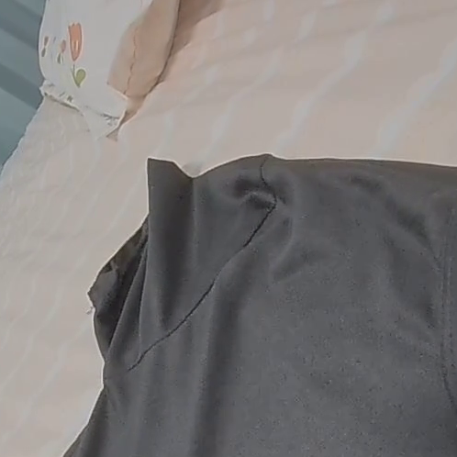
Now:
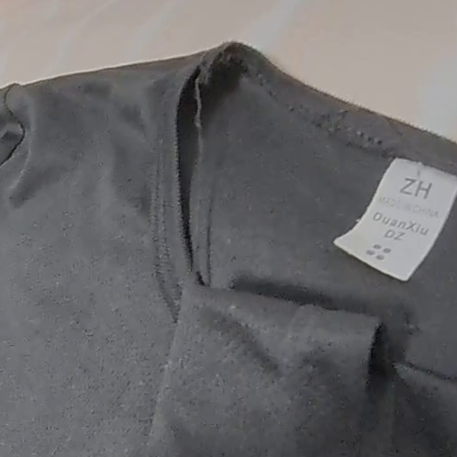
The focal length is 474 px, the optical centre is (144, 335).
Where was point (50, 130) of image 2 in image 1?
[318, 215]
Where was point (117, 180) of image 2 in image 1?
[394, 279]
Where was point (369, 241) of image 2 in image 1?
out of view
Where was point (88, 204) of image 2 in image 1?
[362, 295]
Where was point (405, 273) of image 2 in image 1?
out of view
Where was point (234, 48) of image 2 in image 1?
out of view
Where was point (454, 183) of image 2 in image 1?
out of view
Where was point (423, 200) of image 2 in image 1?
out of view
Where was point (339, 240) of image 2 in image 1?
out of view
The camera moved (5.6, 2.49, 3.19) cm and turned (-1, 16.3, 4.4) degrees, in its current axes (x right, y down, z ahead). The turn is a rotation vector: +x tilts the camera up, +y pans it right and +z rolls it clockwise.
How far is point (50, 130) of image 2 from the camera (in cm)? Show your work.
Same point in image 1: (318, 215)
Lens distortion: too large to triangulate
Depth ≈ 20.5 cm
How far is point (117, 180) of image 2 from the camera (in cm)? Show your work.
Same point in image 1: (394, 279)
Lens distortion: too large to triangulate
Depth ≈ 17.1 cm
